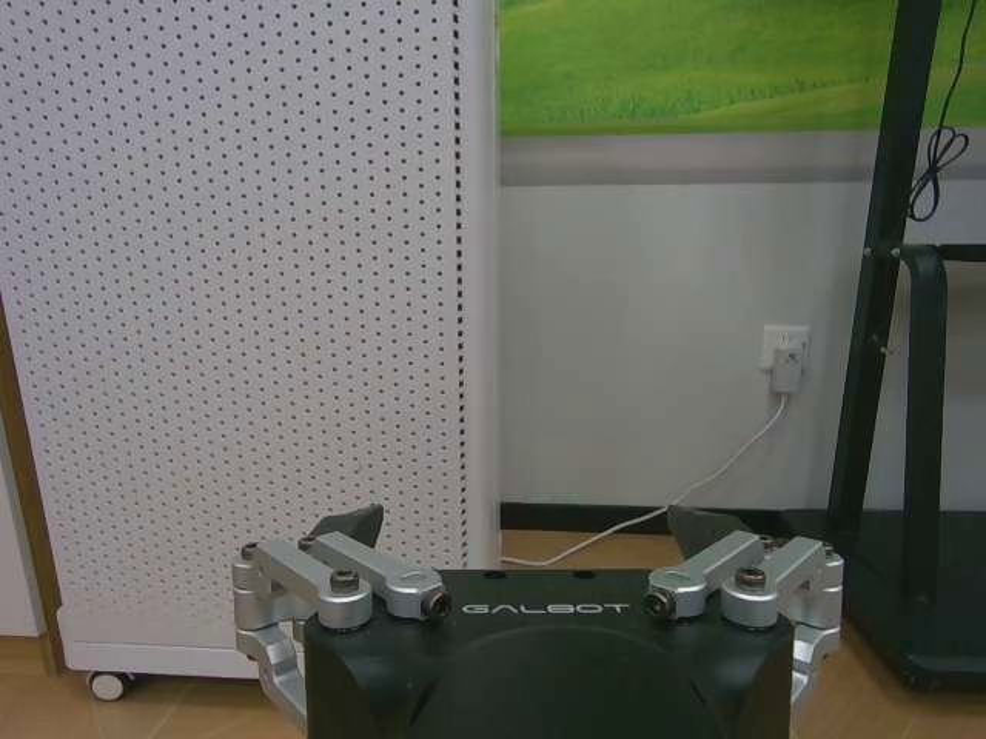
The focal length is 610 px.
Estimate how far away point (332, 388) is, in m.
0.658
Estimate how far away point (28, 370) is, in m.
0.679
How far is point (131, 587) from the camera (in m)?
0.745
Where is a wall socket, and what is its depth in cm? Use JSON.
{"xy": [778, 337], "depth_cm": 111.1}
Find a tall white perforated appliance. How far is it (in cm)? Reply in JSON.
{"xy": [248, 203], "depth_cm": 61.4}
